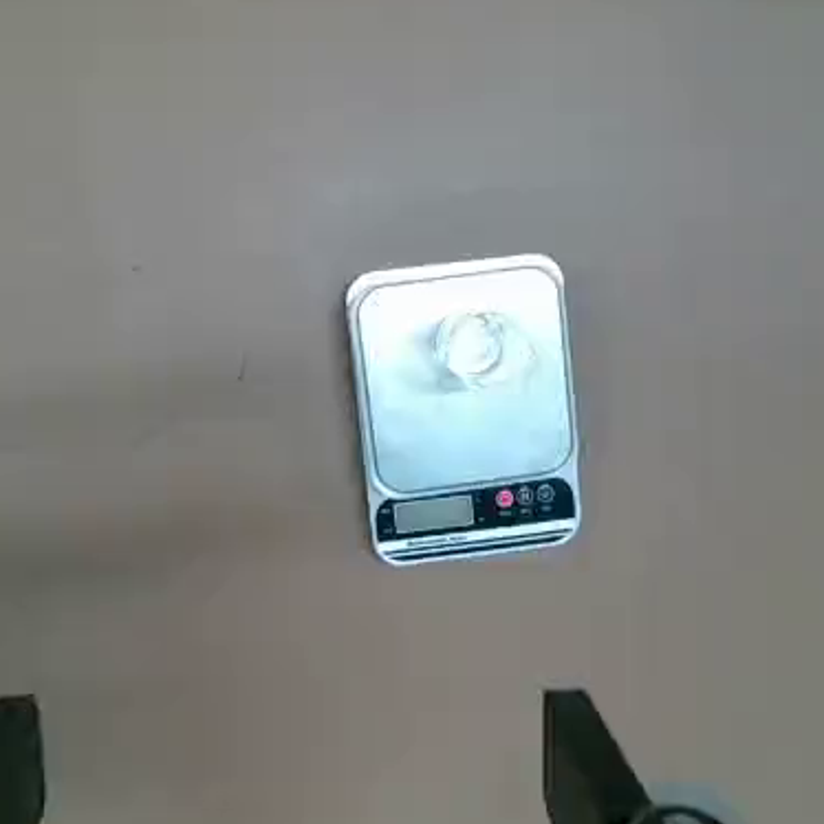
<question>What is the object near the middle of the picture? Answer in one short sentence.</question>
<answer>It is a white digital scale.</answer>
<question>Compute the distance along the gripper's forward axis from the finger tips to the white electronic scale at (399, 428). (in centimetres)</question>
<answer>41.6 cm</answer>
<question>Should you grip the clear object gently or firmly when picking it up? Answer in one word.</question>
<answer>Gently</answer>
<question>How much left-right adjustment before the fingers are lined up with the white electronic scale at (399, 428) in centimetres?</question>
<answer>Right 4.3 cm</answer>
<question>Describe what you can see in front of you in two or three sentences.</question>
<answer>A white digital kitchen scale lies on a plain greyish-brown surface, with a small clear, transparent object resting on its plate. The scale has a display and a row of buttons along its lower edge. The dark tips of my gripper show at the bottom of the picture.</answer>
